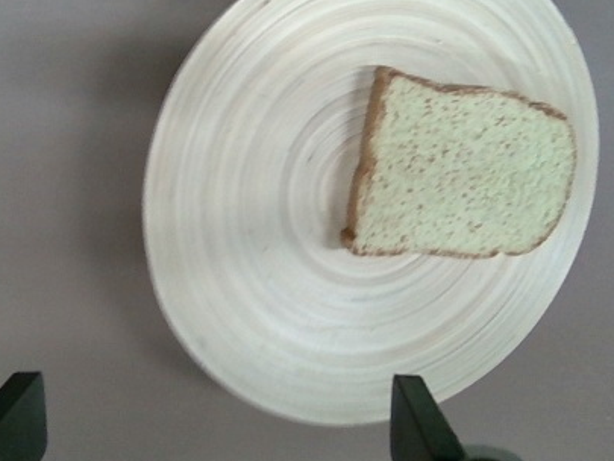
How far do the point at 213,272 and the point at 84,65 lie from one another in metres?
0.138

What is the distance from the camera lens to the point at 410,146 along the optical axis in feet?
1.196

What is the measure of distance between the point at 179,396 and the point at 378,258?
0.161 metres

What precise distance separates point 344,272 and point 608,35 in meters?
0.262

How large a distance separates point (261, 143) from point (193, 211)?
0.057 metres

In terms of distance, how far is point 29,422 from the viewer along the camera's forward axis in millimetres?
140

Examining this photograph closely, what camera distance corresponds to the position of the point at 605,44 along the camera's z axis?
0.439 meters

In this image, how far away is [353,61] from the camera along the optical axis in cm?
34.8

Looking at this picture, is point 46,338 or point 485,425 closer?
point 46,338

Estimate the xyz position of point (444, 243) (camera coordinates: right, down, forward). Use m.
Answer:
(0.089, 0.008, 0.394)

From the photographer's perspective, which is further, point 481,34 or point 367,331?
point 367,331

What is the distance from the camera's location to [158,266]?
1.040ft

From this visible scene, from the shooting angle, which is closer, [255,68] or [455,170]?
[255,68]

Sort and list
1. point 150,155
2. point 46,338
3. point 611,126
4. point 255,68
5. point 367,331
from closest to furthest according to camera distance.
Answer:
point 150,155
point 255,68
point 46,338
point 367,331
point 611,126

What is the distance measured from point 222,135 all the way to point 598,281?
352 millimetres

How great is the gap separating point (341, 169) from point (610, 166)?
0.237m

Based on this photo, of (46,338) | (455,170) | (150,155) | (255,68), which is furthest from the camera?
(455,170)

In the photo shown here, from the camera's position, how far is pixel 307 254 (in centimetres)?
38.2

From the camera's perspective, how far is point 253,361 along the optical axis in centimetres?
37.2

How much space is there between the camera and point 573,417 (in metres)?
0.544

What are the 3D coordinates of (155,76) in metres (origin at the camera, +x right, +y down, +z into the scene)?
(-0.087, -0.088, 0.324)

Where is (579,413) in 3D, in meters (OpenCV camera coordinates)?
(0.236, 0.158, 0.544)

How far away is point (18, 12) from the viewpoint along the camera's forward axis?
0.285 metres
